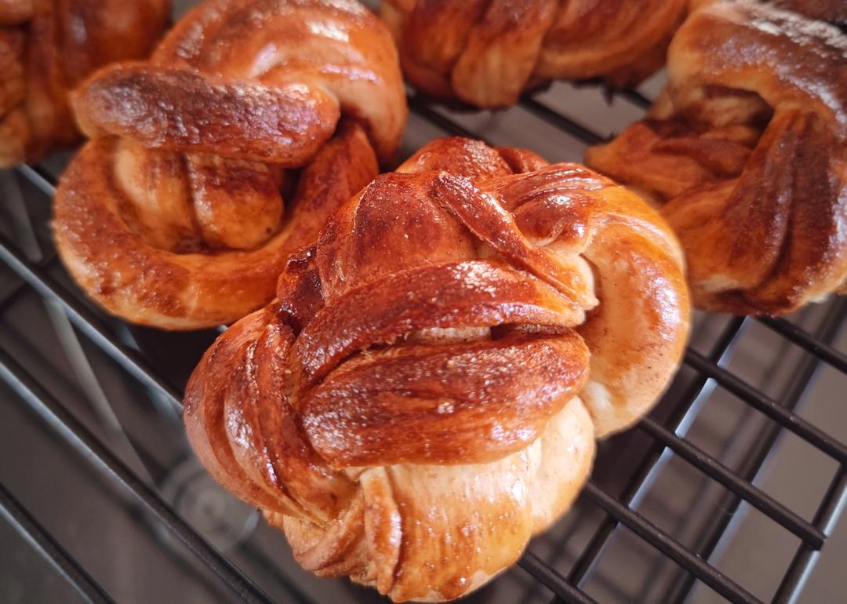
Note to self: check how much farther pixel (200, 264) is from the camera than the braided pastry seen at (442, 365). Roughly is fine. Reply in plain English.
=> Depth-wise, pixel (200, 264) exceeds the braided pastry seen at (442, 365) by 61 mm.
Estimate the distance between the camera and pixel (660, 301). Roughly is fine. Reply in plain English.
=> The range from the camera to pixel (660, 301) is 218 mm.
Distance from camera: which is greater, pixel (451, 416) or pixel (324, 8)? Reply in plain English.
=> As for pixel (451, 416) and pixel (324, 8), the farther away is pixel (324, 8).
